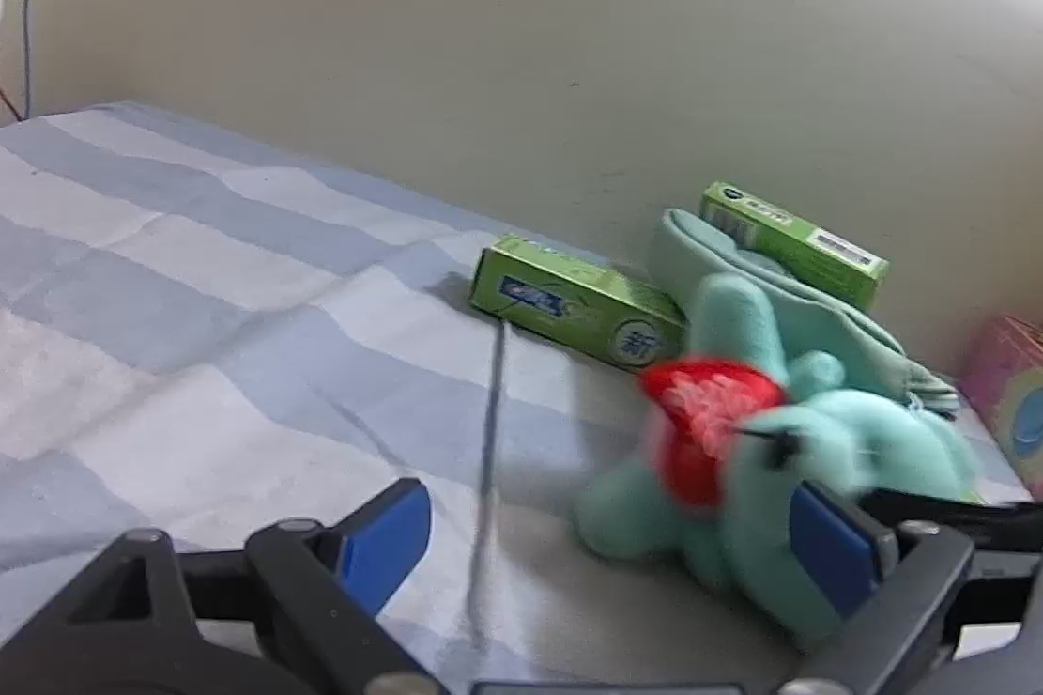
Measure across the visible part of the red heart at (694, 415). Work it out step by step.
Physical span ≈ 3.7 cm
Endpoints: (659, 473), (728, 361)
Span in pixels = sqrt((728 - 659)^2 + (473 - 361)^2) = 132 px
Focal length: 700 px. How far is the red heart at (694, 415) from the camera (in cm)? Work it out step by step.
Depth = focal length * physical span / span in pixels = 700 * 3.7 / 132 = 19.6 cm
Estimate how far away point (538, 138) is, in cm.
44.7
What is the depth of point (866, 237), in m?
0.47
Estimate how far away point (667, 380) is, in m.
0.19
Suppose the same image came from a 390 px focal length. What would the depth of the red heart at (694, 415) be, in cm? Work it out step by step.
Depth = focal length * physical span / span in pixels = 390 * 3.7 / 132 = 10.9 cm
